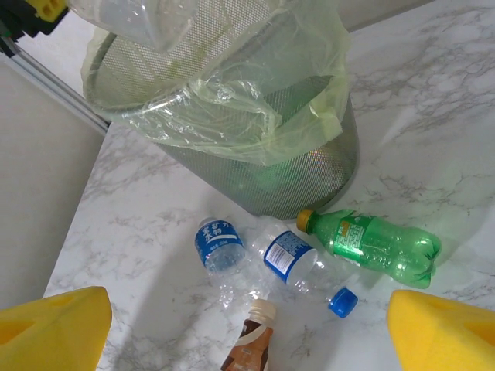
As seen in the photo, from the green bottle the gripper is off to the left.
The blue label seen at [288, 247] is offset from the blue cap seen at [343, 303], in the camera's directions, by 5.4 centimetres left, 5.3 centimetres up and 4.1 centimetres forward.
